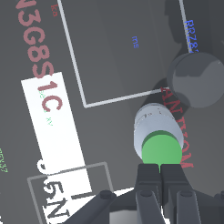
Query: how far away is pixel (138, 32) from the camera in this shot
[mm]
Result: The image puts pixel (138, 32) at a depth of 302 millimetres.
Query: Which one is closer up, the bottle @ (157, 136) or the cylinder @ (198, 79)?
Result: Out of the bottle @ (157, 136) and the cylinder @ (198, 79), closest to the camera is the bottle.
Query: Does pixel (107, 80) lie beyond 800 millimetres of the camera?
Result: nope
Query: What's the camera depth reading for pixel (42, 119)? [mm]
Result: From the viewpoint of this photo, pixel (42, 119) is 330 millimetres away.
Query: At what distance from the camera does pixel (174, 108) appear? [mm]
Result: Pixel (174, 108) has a depth from the camera of 314 millimetres.
